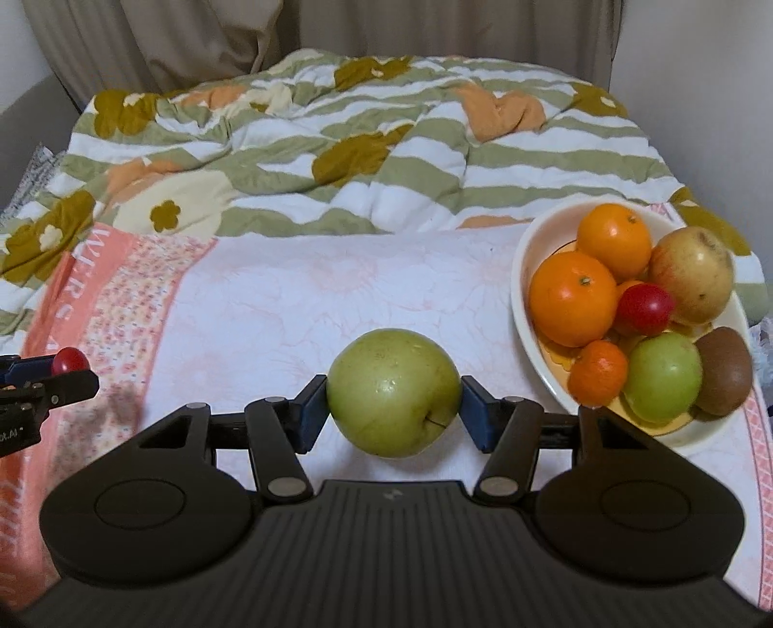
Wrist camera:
Prompt: To lose sight of the red tomato at pixel <645, 306> as quickly as possible by panning, which way should the camera go, left or right?
Response: left

Prompt: To push the red tomato at pixel <645, 306> off the nearer of the photo's left and right edges, which side of it do I poke, left or right?
Response: left

